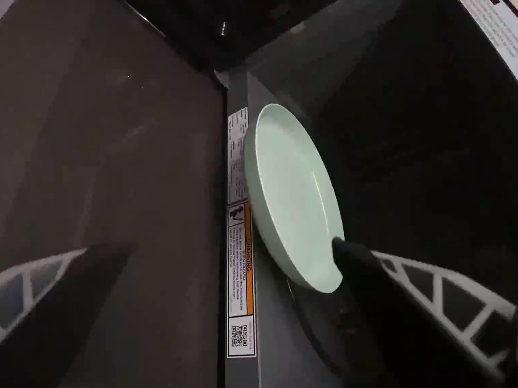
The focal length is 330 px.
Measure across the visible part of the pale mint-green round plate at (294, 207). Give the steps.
Real size ≈ 17.5 cm
Opposite edges: (265, 106), (318, 290)
Size in the image = √((318 − 265)² + (290 − 106)²) = 191 px
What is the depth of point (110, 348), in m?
0.195
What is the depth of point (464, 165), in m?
0.500
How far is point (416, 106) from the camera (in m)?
0.466
